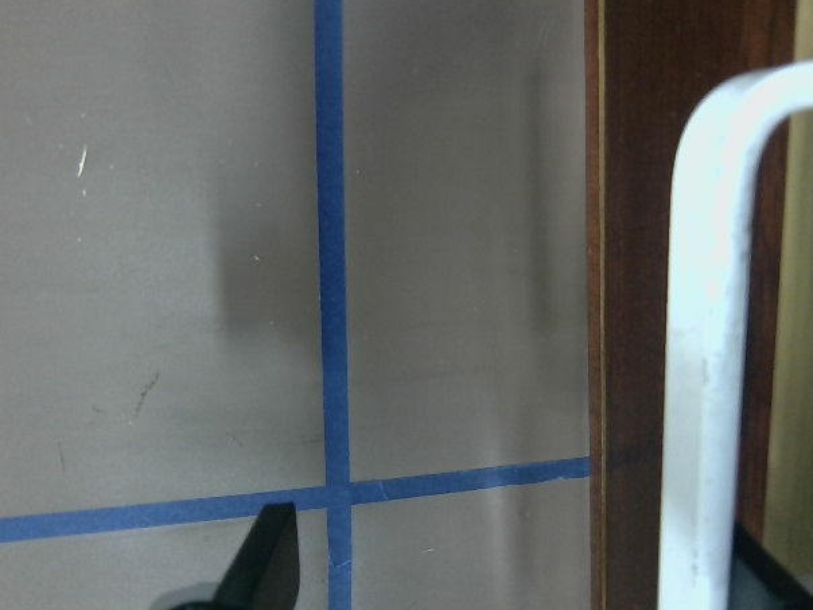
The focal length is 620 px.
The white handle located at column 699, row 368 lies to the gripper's right.
